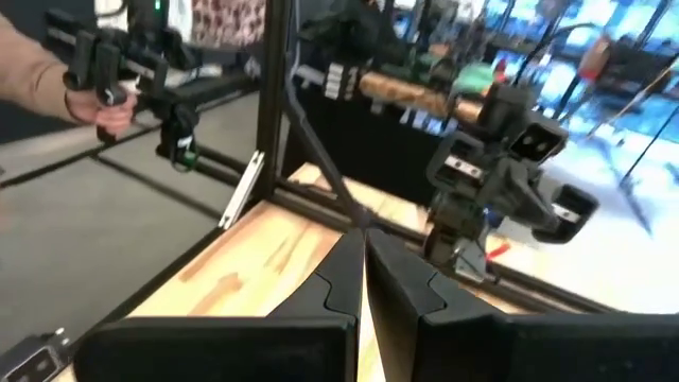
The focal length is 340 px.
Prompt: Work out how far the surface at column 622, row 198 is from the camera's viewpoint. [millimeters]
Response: 2909

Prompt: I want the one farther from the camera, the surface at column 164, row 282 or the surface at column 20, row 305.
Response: surface at column 20, row 305

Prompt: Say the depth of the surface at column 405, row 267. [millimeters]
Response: 77

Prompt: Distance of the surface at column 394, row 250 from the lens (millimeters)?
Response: 87

